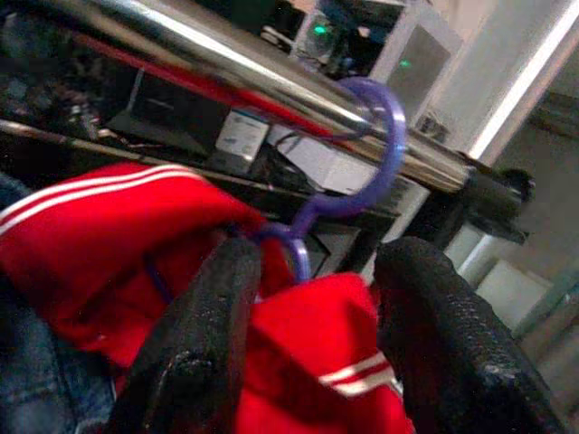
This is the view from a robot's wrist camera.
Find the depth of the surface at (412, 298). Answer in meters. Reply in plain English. Along the camera's viewing axis, the surface at (412, 298) is 0.077 meters out.
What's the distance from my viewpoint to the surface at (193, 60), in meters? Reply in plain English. The surface at (193, 60) is at a depth of 0.107 meters.
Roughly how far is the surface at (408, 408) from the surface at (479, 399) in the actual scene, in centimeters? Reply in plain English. The surface at (408, 408) and the surface at (479, 399) sit about 2.3 centimeters from each other.
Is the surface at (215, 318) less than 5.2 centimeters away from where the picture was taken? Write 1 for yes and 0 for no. 0
